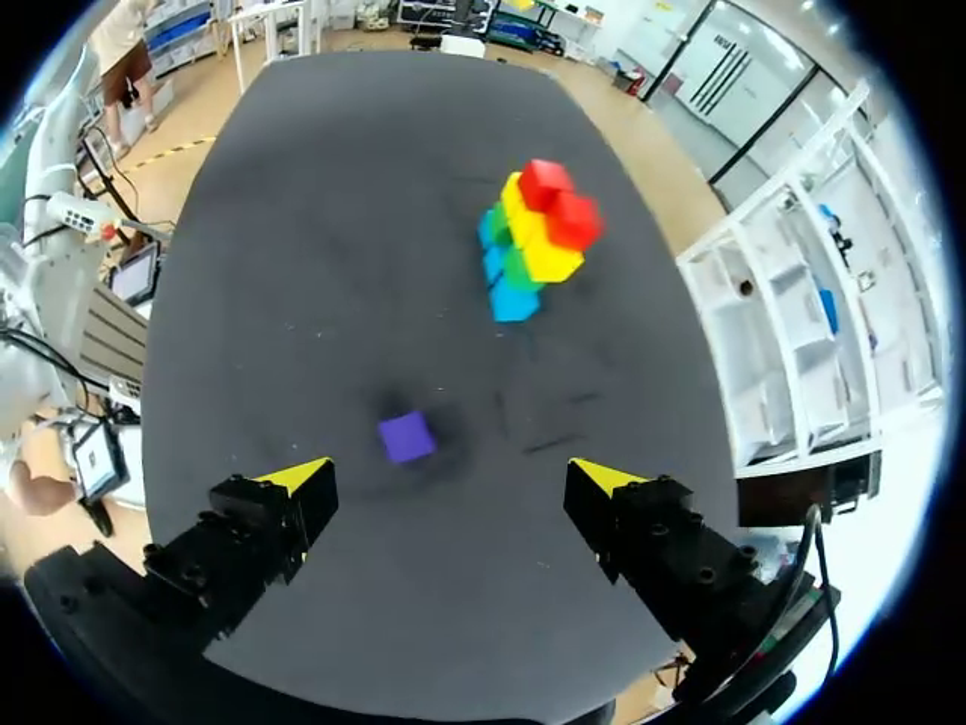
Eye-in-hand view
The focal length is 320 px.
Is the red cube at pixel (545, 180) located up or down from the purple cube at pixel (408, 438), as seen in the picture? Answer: up
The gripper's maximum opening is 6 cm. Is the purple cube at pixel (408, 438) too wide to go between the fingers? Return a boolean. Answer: False
